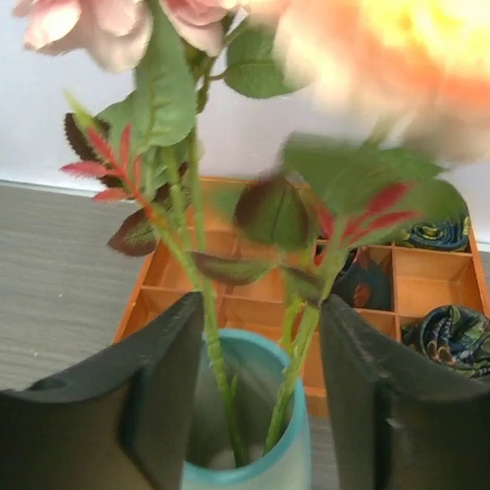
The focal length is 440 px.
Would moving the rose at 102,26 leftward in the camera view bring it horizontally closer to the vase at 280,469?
no
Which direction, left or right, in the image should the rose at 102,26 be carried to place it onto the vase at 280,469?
right
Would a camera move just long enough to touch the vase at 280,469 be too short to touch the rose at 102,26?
no
